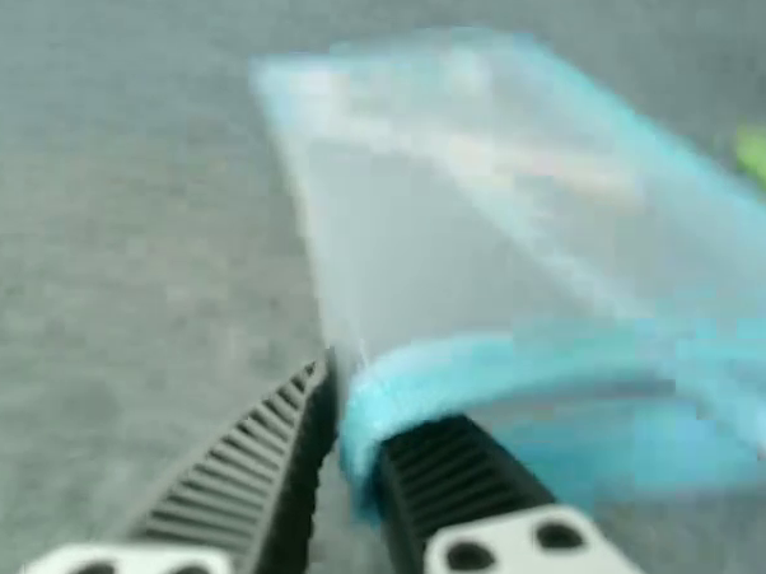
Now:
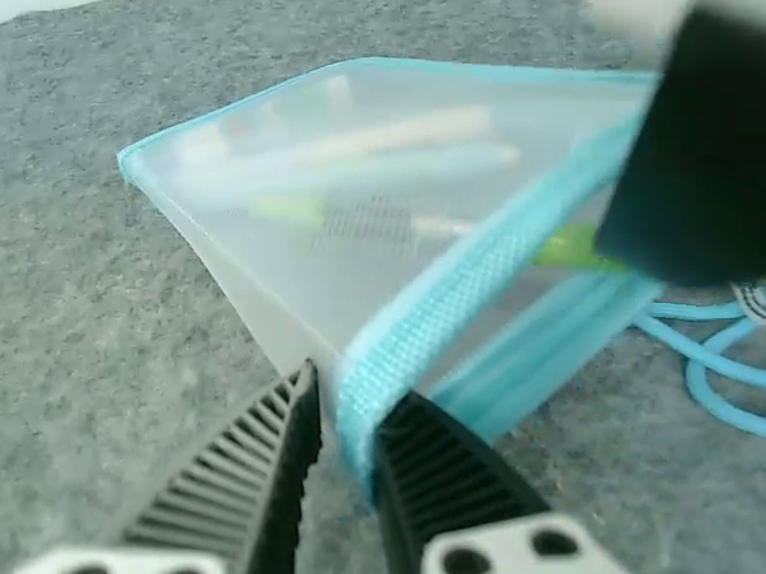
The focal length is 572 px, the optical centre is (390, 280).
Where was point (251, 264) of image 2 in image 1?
[328, 247]
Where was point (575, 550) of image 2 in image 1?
on the gripper
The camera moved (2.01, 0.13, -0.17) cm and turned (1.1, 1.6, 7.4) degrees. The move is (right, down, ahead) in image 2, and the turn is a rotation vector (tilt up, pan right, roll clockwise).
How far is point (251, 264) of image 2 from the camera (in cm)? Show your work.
In image 1: (328, 247)
Lens distortion: small
With the camera's turn undone = (328, 247) rotated by (-1.1, -1.6, -7.4) degrees = (309, 267)
Disparity in x = 309 - 251 = 58 px
Pixels from centre = 309 - 390 = -81 px
Depth = (focal length · move right - pixels from centre · move ahead) / disparity = (572 · 2.01 - (-81) · (-0.17)) / 58 = (1149.72 - 13.77) / 58 = 1135.95 / 58 = 19.6 cm
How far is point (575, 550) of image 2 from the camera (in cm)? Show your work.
In image 1: it moves with the camera, so can't triangulate
Depth by eye ≈ 7.1 cm
